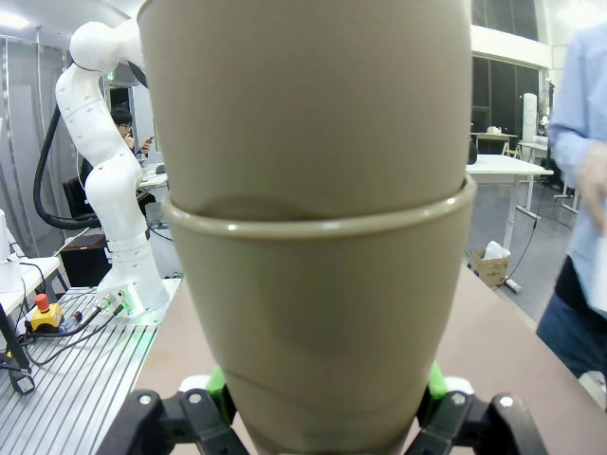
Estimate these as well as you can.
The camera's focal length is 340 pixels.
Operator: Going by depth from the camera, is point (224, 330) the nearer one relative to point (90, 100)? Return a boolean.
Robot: True
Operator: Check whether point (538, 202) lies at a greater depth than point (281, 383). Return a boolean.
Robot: True
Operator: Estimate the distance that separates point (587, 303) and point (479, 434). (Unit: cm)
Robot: 61.1
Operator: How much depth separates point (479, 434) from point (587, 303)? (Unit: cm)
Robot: 38.4
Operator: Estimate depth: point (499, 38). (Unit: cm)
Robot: 466.6
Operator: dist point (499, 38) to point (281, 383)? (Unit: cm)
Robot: 685.8
